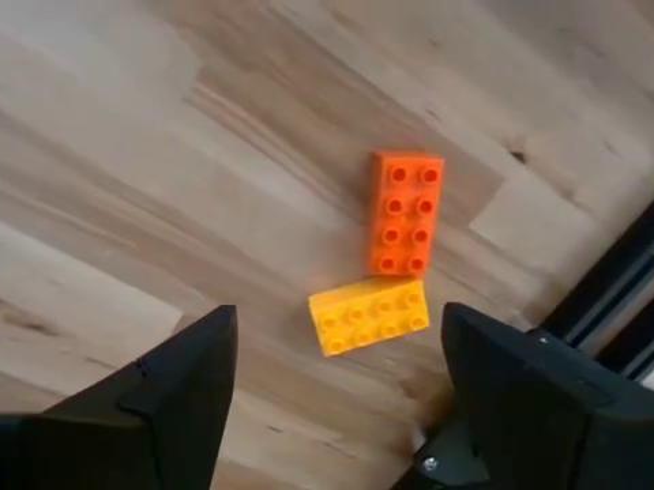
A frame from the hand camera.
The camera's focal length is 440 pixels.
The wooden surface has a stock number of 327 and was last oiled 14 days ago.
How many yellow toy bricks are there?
One
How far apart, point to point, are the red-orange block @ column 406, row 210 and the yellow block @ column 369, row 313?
I get 2.4 inches.
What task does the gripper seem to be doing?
Picking up toy bricks
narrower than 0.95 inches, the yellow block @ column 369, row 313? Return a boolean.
false
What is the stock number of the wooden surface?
The stock number of the wooden surface is 327.
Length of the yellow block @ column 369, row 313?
close to 2.5 inches
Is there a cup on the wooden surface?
No, there isn't.
